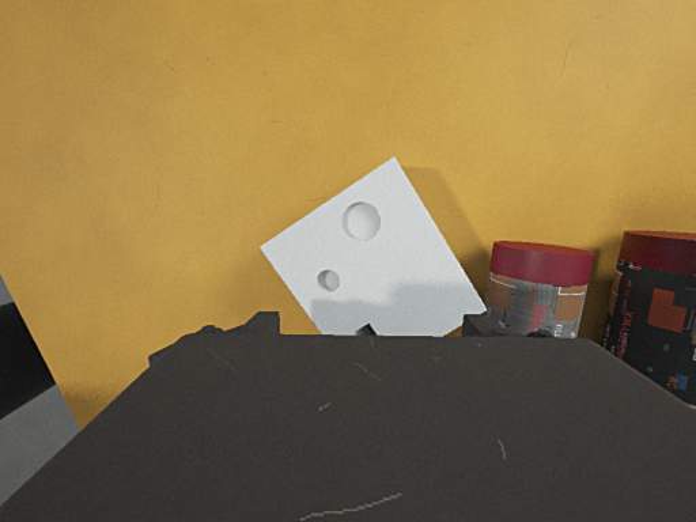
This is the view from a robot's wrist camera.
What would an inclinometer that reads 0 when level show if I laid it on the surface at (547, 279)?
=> About 18°.
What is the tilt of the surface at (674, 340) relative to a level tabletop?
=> About 52°.
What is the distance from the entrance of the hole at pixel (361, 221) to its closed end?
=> About 0.004 m.
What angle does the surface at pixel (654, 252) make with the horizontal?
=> About 78°.
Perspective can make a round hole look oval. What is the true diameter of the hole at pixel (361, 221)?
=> About 0.019 m.
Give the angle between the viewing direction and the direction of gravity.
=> About 11°.
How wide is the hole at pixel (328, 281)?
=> About 0.012 m.
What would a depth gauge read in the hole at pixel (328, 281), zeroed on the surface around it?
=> About 0.005 m.
